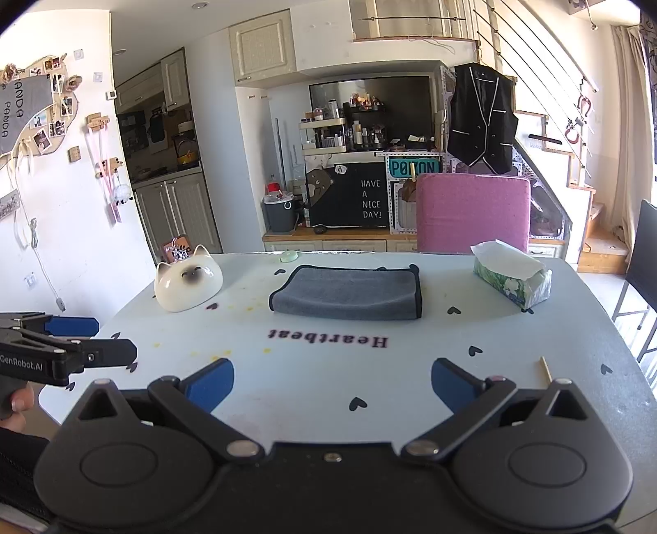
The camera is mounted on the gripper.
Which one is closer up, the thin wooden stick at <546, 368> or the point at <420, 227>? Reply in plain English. The thin wooden stick at <546, 368> is closer.
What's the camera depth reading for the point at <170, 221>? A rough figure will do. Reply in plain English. Approximately 8 feet.
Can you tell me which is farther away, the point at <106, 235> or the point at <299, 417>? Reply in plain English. The point at <106, 235> is more distant.
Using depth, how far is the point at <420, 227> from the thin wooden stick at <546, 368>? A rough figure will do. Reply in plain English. Estimated: 5 feet.
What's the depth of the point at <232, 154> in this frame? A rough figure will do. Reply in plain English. About 7 feet.
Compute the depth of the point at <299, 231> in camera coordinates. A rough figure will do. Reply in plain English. 8 feet, roughly.
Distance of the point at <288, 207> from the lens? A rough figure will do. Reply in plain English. The point at <288, 207> sits about 8 feet away.
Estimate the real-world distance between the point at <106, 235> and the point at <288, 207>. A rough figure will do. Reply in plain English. I get 5 feet.
